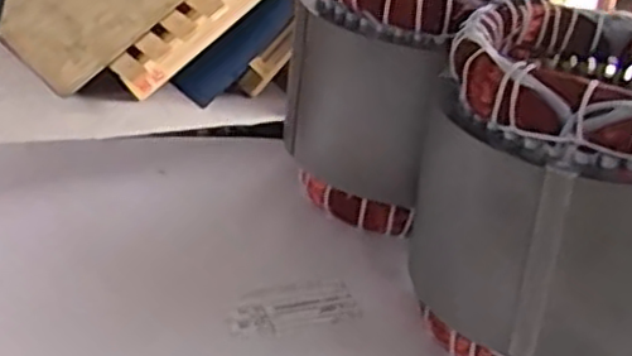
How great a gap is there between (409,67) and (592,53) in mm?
102

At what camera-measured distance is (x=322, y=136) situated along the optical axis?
0.541 m

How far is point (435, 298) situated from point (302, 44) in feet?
0.613

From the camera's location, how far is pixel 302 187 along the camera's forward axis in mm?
594

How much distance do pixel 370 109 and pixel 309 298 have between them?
11.7 cm

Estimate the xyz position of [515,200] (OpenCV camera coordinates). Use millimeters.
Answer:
(83, 9, 357)

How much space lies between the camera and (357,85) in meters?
0.512

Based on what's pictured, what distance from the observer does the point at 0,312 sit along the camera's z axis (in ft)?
1.536

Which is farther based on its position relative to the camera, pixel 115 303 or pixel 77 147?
pixel 77 147

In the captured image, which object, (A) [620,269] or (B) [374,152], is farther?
(B) [374,152]

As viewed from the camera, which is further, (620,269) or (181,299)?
(181,299)

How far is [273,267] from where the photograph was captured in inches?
20.43

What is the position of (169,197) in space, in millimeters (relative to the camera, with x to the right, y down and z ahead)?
(-95, 13, 576)

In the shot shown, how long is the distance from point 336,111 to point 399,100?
0.147ft

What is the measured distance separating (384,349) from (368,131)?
0.439 ft

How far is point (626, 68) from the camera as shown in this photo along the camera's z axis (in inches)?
18.70

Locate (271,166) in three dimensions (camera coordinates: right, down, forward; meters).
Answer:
(-0.031, -0.008, 0.611)

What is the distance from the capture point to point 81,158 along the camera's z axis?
58.3cm

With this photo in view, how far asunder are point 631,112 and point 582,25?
133 mm

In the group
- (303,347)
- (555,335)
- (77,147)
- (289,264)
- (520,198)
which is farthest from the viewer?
(77,147)

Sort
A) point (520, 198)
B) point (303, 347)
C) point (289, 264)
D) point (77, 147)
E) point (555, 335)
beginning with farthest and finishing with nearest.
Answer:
point (77, 147) > point (289, 264) > point (303, 347) > point (555, 335) > point (520, 198)

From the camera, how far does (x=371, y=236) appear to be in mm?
561

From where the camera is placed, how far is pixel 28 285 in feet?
1.597
